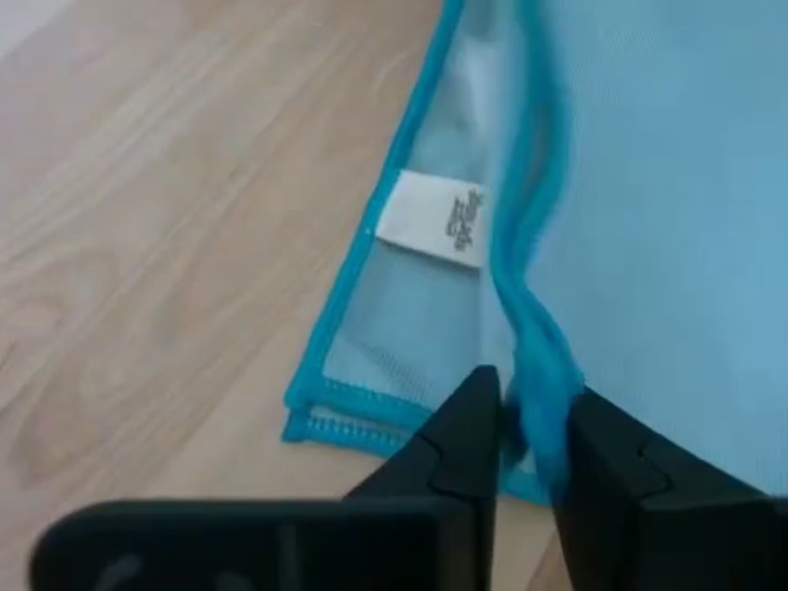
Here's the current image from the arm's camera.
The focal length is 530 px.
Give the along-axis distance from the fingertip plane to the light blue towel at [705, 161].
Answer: About 7.9 cm
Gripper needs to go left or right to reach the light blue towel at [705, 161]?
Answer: Right
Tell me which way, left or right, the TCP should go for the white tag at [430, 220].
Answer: Left
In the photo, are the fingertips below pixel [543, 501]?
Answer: No
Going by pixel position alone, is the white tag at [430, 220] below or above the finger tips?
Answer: Above
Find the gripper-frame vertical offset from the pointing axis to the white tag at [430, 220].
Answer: Up: 2.3 cm
